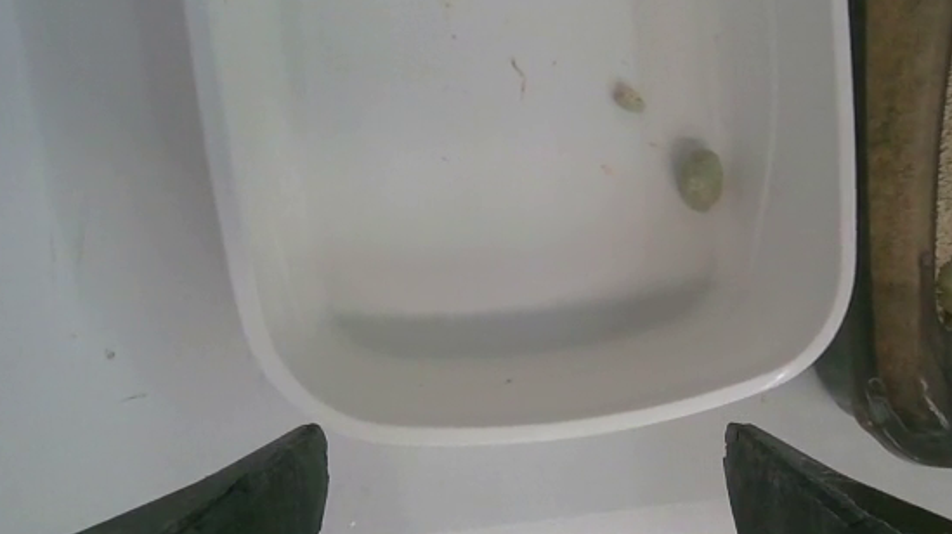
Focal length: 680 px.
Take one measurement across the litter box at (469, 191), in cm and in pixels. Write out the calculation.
Real span ≈ 27.6 cm
Edge pixels: (215, 191), (854, 191)
Apparent span = 854 - 215 = 639 px
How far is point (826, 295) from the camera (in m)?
0.321
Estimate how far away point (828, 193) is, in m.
0.321
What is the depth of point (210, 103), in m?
0.240
